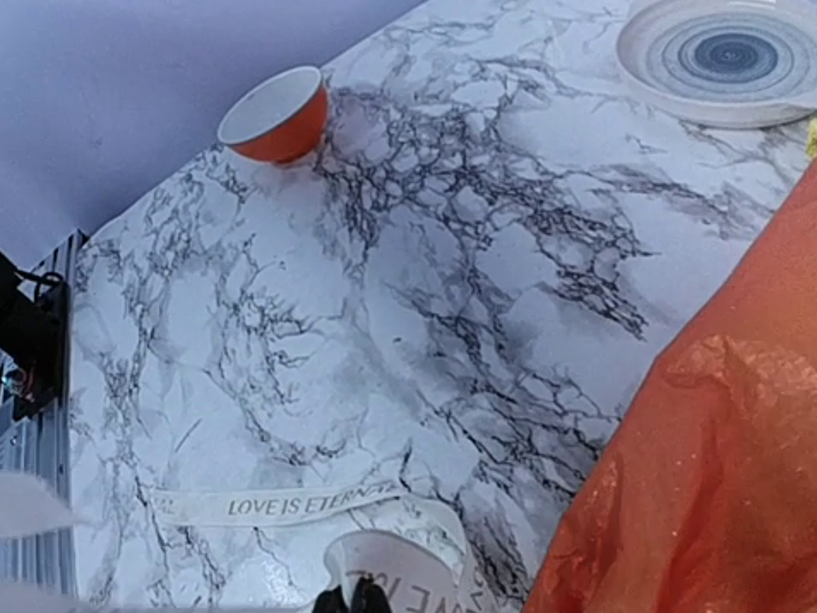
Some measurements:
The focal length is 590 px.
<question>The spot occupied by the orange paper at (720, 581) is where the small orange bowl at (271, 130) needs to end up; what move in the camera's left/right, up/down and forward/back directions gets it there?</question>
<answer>right 20.0 cm, down 26.0 cm, back 33.3 cm</answer>
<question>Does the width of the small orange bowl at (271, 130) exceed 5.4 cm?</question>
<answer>yes</answer>
